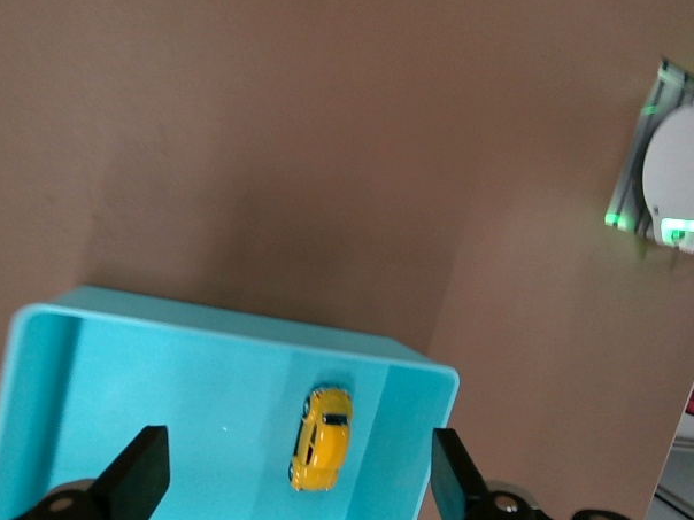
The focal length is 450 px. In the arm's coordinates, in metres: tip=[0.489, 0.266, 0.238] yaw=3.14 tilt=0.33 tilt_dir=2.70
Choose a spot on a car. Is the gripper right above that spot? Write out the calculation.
Car: pixel (322, 441)
Going straight down, the gripper lands at: (234, 280)
Offset right in the image ≈ 0.064 m
Offset up in the image ≈ -0.151 m
Image right, in the arm's axes = (cos(yaw), sin(yaw)) = (cos(3.14), sin(3.14)) = (-1.000, 0.002)
Image up, in the arm's axes = (-sin(yaw), cos(yaw)) = (-0.002, -1.000)
Move = offset right · image right + offset up · image up = 0.064 · (-1.000, 0.002) + (-0.151) · (-0.002, -1.000) = (-0.064, 0.151) m
Goal = tip + move = (0.489, 0.266) + (-0.064, 0.151) = (0.425, 0.417) m
Distance to move = √((-0.064)² + 0.151²) = 0.164 m
Lined up (within 0.02 m)? 0.164 ≥ 0.02, so no
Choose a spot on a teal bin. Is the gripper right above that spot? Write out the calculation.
Teal bin: pixel (105, 363)
Going straight down, the gripper lands at: (234, 280)
Offset right in the image ≈ -0.111 m
Offset up in the image ≈ -0.057 m
Image right, in the arm's axes = (cos(yaw), sin(yaw)) = (cos(3.14), sin(3.14)) = (-1.000, 0.002)
Image up, in the arm's axes = (-sin(yaw), cos(yaw)) = (-0.002, -1.000)
Move = offset right · image right + offset up · image up = -0.111 · (-1.000, 0.002) + (-0.057) · (-0.002, -1.000) = (0.111, 0.057) m
Goal = tip + move = (0.489, 0.266) + (0.111, 0.057) = (0.600, 0.323) m
Distance to move = √(0.111² + 0.057²) = 0.125 m
Lined up (within 0.02 m)? 0.125 ≥ 0.02, so no
